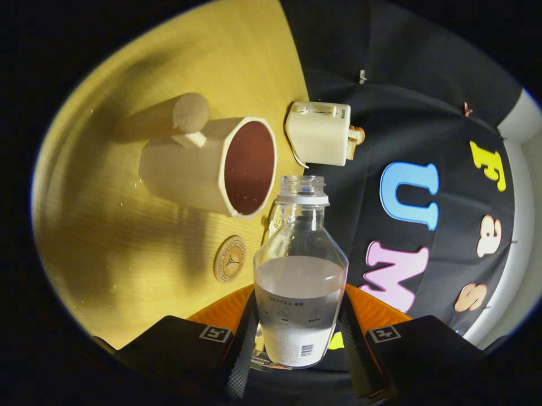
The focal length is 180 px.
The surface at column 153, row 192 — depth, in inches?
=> around 5.9 inches
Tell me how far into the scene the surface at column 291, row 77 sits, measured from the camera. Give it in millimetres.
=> around 437 millimetres
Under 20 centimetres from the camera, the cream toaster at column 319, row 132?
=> nope
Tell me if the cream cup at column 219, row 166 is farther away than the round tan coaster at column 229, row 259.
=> nope
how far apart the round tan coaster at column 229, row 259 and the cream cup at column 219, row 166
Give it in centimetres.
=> around 20.9 centimetres
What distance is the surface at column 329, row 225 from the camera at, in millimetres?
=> around 697 millimetres
